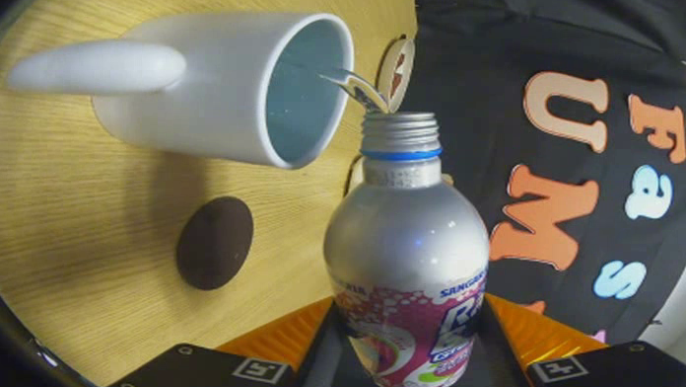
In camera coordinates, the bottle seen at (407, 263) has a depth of ten centimetres.
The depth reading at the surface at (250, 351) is ten centimetres.
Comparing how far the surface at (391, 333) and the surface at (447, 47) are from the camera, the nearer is the surface at (391, 333).
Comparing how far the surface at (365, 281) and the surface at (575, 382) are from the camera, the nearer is the surface at (575, 382).
